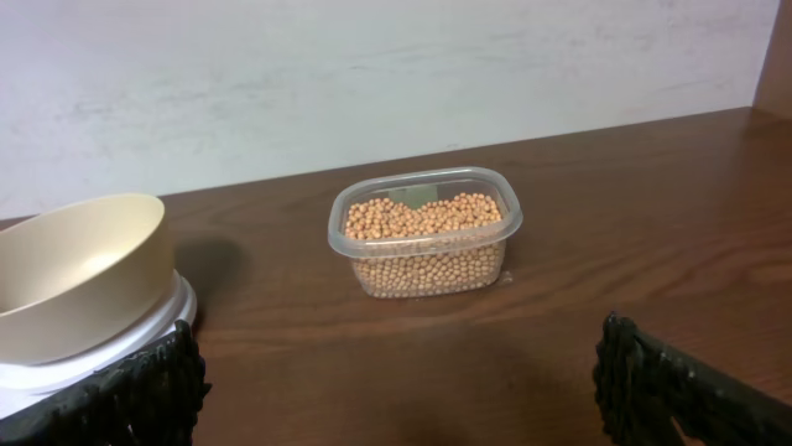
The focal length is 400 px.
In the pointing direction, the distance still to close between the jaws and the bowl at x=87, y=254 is 25.6 centimeters.
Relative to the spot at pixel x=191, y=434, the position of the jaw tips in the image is higher.
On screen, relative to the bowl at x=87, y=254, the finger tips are lower.
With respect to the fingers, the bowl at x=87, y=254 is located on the left.
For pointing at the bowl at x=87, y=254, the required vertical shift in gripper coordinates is down.
